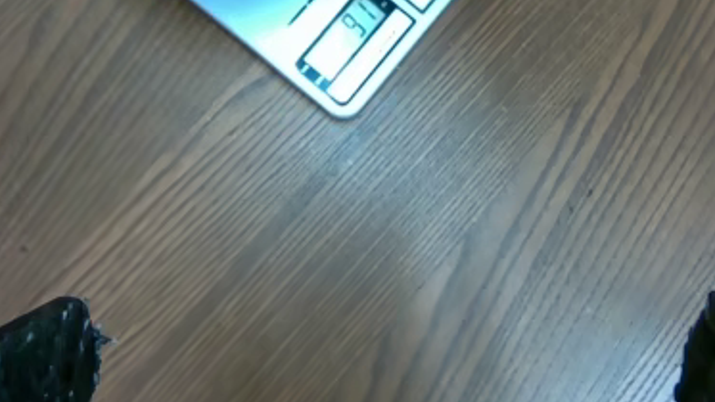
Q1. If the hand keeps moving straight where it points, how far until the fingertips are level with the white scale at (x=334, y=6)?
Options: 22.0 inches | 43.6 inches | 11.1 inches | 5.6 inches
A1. 11.1 inches

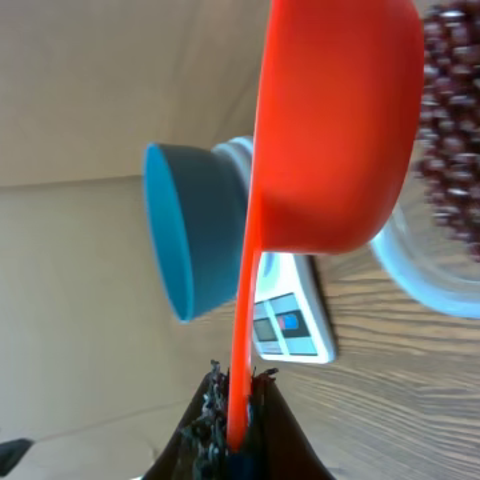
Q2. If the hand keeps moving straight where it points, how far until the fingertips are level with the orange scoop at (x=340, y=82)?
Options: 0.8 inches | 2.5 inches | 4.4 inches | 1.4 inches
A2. 0.8 inches

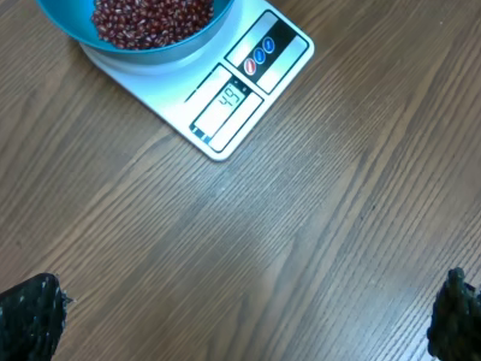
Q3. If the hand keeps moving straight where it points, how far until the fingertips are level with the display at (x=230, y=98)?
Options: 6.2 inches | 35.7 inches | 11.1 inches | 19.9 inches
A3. 11.1 inches

